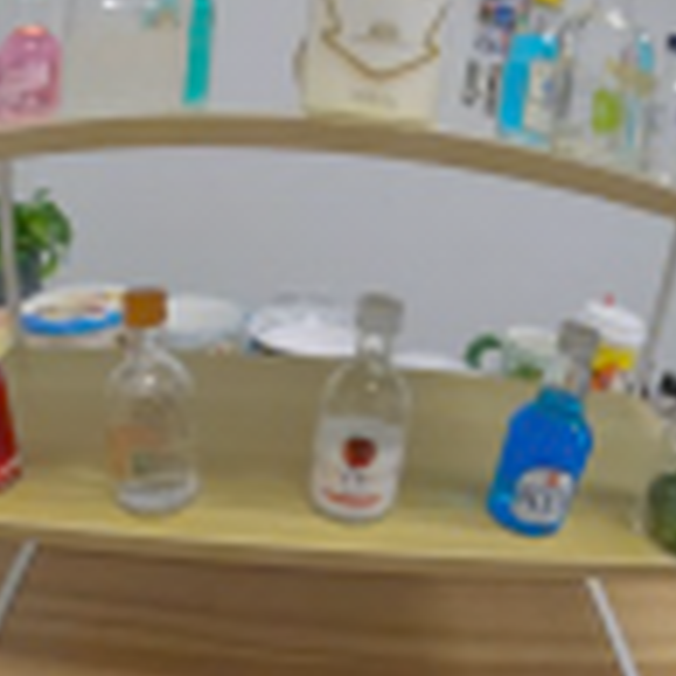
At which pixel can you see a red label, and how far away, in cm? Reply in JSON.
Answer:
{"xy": [358, 428], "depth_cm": 24.4}

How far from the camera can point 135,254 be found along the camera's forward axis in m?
2.058

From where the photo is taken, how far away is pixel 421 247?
208.3 centimetres

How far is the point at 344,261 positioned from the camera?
2.098 meters

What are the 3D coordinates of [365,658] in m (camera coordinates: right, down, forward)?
(0.020, 0.215, 0.371)

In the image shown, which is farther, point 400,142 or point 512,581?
point 512,581

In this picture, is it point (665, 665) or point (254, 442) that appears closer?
point (254, 442)

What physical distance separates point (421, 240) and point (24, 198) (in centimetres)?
138.4

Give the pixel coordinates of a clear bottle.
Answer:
[156,414]

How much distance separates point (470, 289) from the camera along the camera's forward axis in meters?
2.142

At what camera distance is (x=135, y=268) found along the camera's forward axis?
2.079 metres

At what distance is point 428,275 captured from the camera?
6.950 ft

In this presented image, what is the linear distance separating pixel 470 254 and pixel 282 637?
6.080 feet

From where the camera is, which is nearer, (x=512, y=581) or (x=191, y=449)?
(x=191, y=449)

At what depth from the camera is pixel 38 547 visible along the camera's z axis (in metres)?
0.434

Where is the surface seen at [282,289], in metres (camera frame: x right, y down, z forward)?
(-0.192, -0.176, 2.133)

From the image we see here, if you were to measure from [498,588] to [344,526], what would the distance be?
25.2cm

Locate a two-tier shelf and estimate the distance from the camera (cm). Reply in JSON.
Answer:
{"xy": [331, 526], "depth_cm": 26.1}

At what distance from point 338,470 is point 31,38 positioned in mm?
288

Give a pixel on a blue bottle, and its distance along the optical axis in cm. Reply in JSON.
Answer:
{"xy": [540, 456], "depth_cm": 25.1}

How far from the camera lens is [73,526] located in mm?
242
